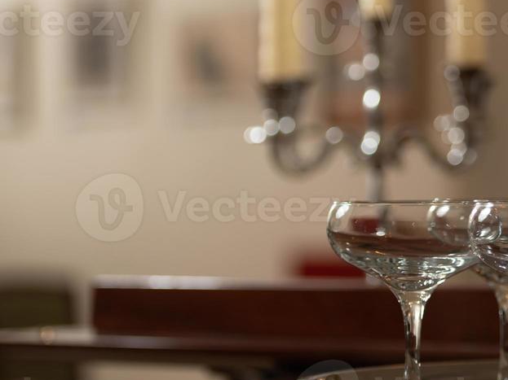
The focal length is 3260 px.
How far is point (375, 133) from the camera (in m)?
2.596
